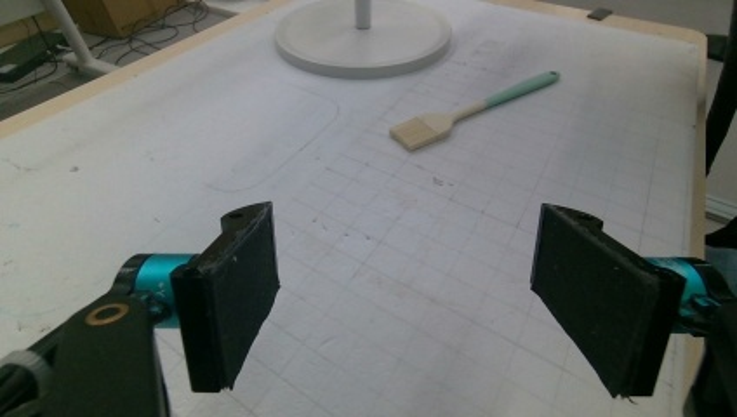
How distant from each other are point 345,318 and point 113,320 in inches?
6.08

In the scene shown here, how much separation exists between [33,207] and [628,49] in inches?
23.16

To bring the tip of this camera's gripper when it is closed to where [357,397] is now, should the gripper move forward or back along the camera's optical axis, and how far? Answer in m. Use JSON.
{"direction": "forward", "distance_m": 0.066}

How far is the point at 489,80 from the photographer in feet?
1.25

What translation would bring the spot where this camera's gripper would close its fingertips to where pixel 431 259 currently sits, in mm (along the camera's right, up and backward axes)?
(29, -25, -119)

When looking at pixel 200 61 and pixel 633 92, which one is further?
pixel 200 61

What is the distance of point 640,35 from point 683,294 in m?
0.52

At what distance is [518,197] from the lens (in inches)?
10.57

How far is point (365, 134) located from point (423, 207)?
0.09m

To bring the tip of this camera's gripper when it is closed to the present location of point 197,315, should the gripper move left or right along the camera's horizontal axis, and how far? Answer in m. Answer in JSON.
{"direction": "left", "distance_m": 0.040}

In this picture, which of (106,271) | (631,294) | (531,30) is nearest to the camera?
(631,294)

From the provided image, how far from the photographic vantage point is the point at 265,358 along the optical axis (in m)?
0.19

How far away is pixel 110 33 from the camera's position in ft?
6.09

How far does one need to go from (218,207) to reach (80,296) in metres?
0.09

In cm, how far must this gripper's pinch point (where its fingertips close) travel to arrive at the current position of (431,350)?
10.7

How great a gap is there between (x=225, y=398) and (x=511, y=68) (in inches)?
15.41

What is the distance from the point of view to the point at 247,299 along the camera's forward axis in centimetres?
8.1

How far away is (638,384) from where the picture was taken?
0.232 ft

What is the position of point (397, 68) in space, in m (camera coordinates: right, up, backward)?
(0.029, 0.142, -0.384)

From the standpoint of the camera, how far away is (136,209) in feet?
0.87

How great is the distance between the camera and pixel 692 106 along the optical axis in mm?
347

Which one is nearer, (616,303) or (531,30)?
(616,303)

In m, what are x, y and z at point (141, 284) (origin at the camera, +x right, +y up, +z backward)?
(-0.045, -0.015, -0.074)

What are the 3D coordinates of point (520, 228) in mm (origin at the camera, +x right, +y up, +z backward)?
(101, -14, -249)

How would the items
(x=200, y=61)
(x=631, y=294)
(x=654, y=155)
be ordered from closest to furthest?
(x=631, y=294)
(x=654, y=155)
(x=200, y=61)

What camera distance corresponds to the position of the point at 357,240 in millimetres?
243

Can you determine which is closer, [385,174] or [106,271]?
[106,271]
